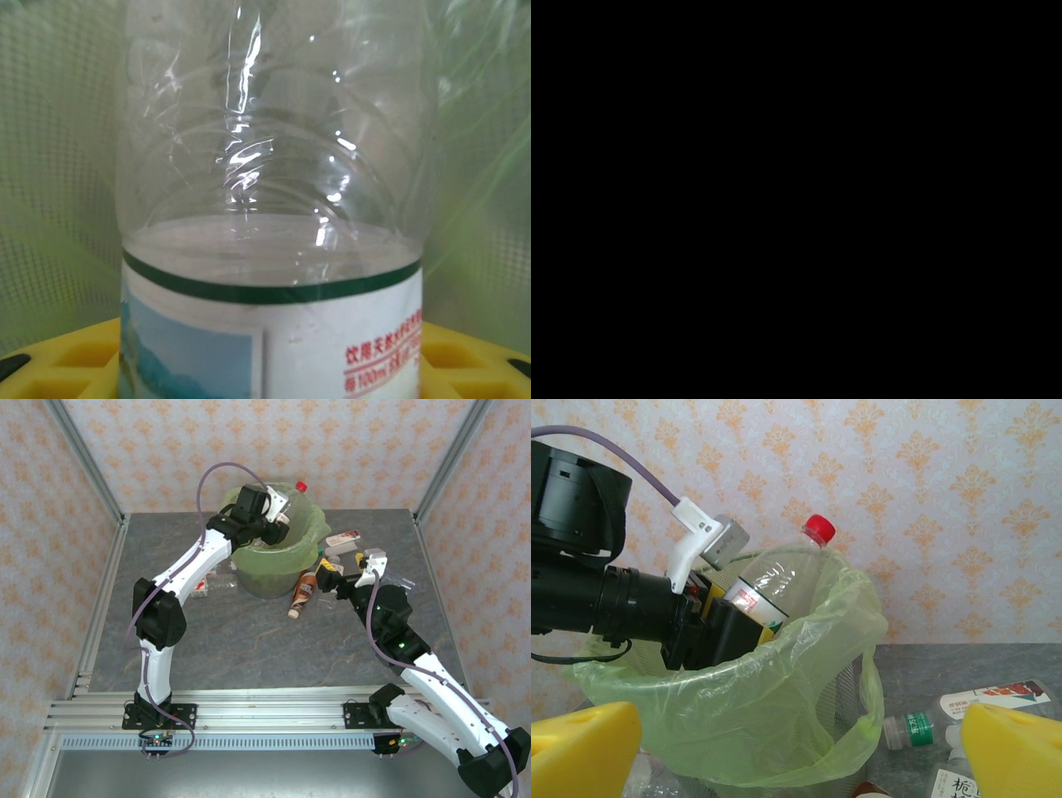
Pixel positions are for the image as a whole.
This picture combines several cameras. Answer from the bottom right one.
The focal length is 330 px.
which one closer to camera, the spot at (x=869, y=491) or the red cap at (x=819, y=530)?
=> The red cap at (x=819, y=530).
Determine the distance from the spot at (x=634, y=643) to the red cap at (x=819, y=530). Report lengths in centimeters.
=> ~24.0 cm.
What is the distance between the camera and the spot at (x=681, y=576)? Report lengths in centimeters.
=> ~26.3 cm.
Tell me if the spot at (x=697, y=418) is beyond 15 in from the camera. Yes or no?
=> Yes.
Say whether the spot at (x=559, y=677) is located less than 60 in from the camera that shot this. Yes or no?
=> Yes.
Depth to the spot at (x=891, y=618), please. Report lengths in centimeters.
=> ~62.5 cm.
